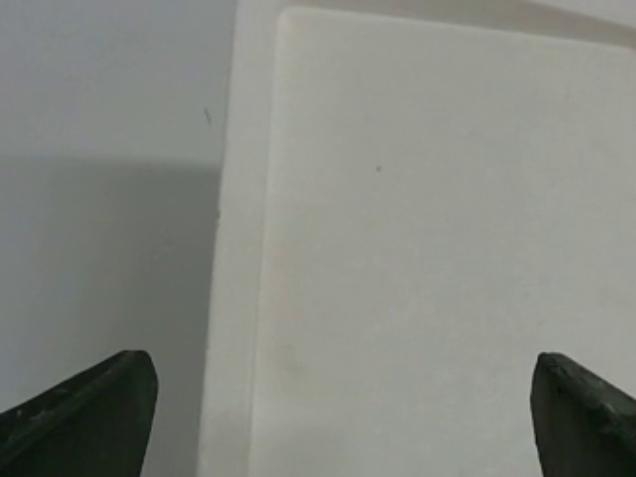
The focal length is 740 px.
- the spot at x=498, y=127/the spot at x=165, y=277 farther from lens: spot at x=165, y=277
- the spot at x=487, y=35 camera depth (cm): 31.8
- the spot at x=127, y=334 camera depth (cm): 50.3
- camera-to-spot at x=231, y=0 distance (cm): 60.5
